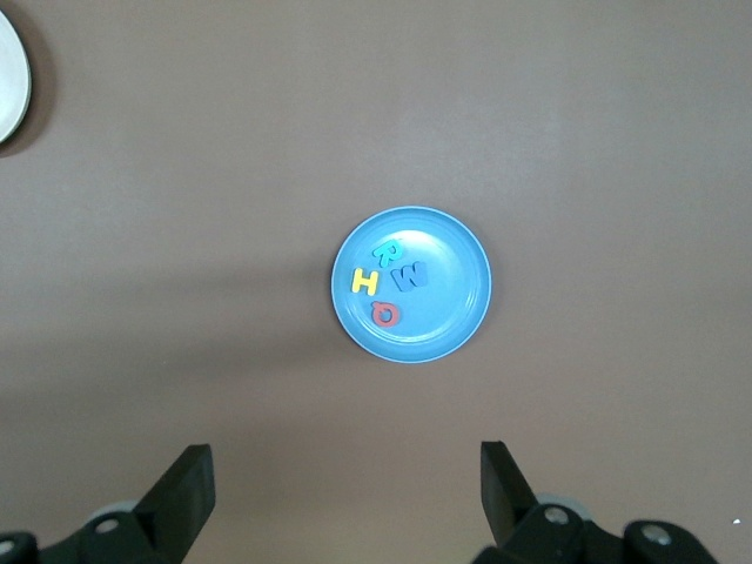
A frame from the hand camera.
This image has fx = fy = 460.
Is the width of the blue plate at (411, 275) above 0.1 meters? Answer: yes
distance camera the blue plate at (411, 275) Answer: around 0.575 meters
